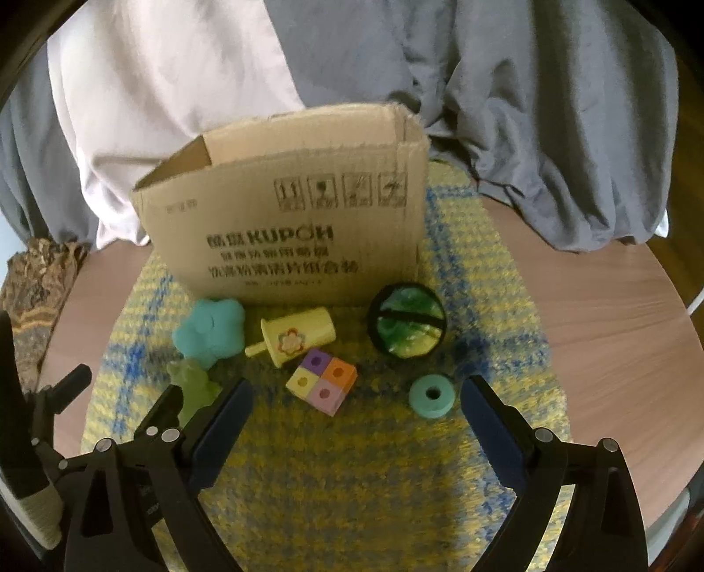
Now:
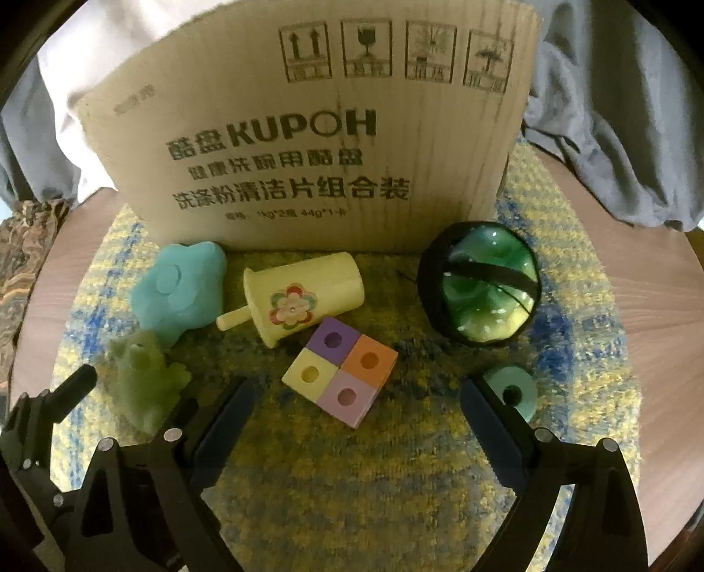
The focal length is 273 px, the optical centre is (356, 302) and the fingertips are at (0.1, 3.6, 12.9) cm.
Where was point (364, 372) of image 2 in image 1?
[335, 379]
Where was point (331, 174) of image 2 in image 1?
[310, 260]
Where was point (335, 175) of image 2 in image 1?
[313, 261]
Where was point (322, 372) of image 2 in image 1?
[309, 379]
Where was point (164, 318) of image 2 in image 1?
[203, 351]
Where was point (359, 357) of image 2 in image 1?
[332, 370]
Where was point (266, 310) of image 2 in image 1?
[276, 344]
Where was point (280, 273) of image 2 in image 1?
[283, 321]
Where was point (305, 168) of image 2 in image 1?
[295, 257]
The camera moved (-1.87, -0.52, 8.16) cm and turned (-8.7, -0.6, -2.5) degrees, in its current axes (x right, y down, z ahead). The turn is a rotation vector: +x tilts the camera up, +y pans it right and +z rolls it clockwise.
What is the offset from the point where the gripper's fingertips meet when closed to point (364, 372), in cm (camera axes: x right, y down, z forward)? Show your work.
Match in image 1: (335, 379)
Lens distortion: small
With the camera's turn undone = (335, 379) rotated by (8.7, 0.6, 2.5) degrees = (336, 335)
Parallax in y = 335 - 372 = -37 px
Pixels from centre = 335 - 302 = 33 px
Depth = (focal length × move down - pixels from centre × move ahead) / parallax = (273 × (-0.52) - 33 × 8.16) / (-37) = (-141.96 - 269.28) / (-37) = -411.24 / (-37) = 11.1 cm
Right of the camera = (x - centre x) × depth / focal length = (364 - 356) × 11.1 / 273 = 0.3 cm
Down from the camera = (y - centre y) × depth / focal length = (372 - 302) × 11.1 / 273 = 2.8 cm
From the fingertips = (right, down, depth) - fingertips = (0.3, 2.8, 11.1) - (0.1, 3.6, 12.9) = (0.2, -0.8, -1.8) cm
Between the fingers? maybe
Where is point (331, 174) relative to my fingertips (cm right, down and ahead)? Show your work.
Match in image 1: (310, 260)
Lens distortion: too large to triangulate
Depth by eye ≈ 11.2 cm
Right of the camera ≈ -1.1 cm
Down from the camera ≈ -5.7 cm
From the fingertips = (right, down, depth) - fingertips = (-1.1, -5.7, 11.2) - (0.1, 3.6, 12.9) = (-1.2, -9.3, -1.7) cm
Between the fingers? no
